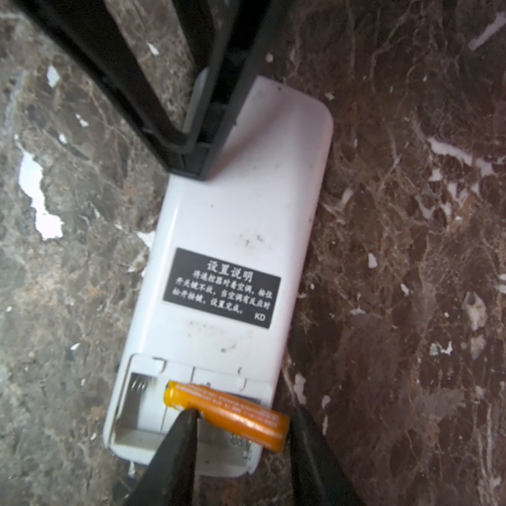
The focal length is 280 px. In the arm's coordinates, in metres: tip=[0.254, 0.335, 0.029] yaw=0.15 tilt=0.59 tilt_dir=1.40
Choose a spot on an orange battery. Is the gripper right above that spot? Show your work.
Orange battery: pixel (237, 415)
Spot straight below the gripper: (237, 424)
Offset right in the picture ≈ -0.001 m
Offset up in the picture ≈ 0.004 m
Picture right, in the arm's axes = (cos(yaw), sin(yaw)) = (cos(0.15), sin(0.15)) = (0.989, 0.149)
Picture up, in the arm's axes = (-sin(yaw), cos(yaw)) = (-0.149, 0.989)
Move = offset right · picture right + offset up · picture up = -0.001 · (0.989, 0.149) + 0.004 · (-0.149, 0.989) = (-0.002, 0.004) m
Goal = tip + move = (0.254, 0.335) + (-0.002, 0.004) = (0.252, 0.339) m
Distance to move = √((-0.002)² + 0.004²) = 0.004 m
Lined up (within 0.02 m)? 0.004 < 0.02, so yes
